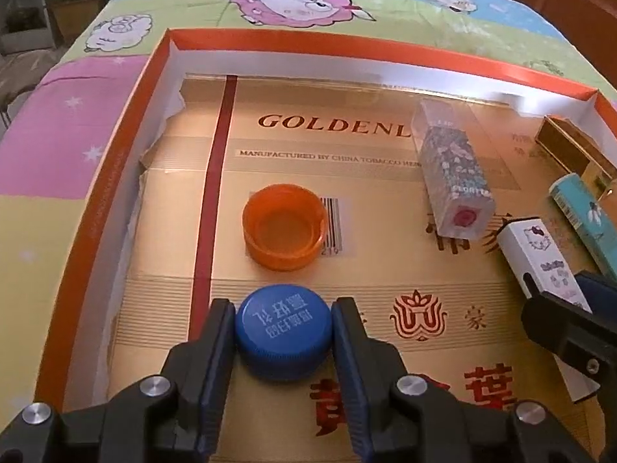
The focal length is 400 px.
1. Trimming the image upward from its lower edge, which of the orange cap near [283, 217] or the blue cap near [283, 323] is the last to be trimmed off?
the orange cap
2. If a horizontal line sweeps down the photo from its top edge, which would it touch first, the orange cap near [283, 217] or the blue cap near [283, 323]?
the orange cap
